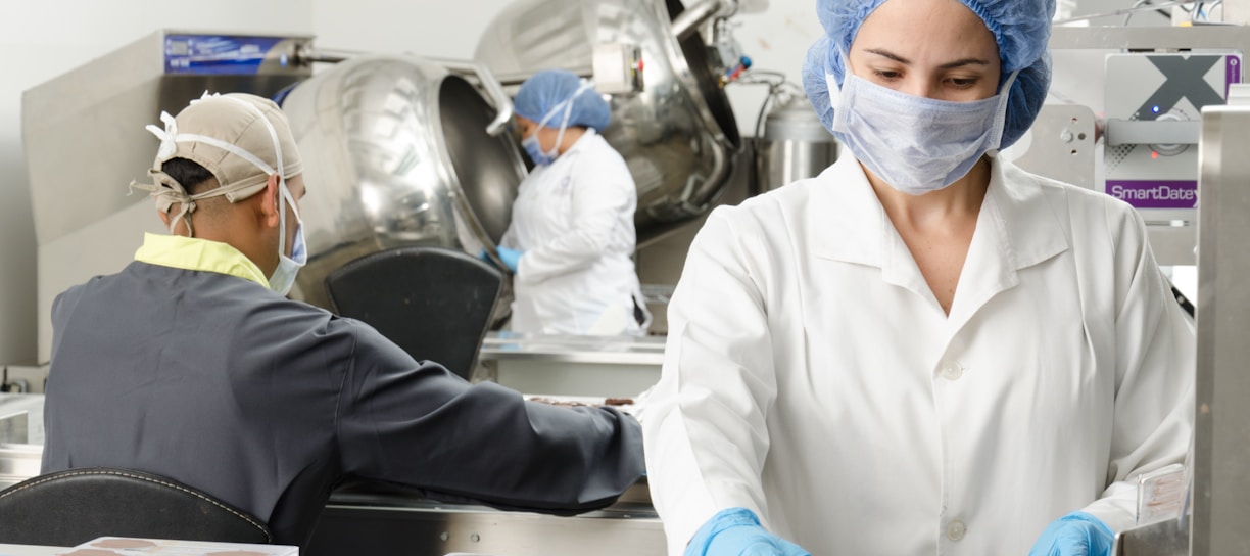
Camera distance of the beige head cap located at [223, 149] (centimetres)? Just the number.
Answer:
265
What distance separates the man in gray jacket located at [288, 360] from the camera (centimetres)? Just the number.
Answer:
246
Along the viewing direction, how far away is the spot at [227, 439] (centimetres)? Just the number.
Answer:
244
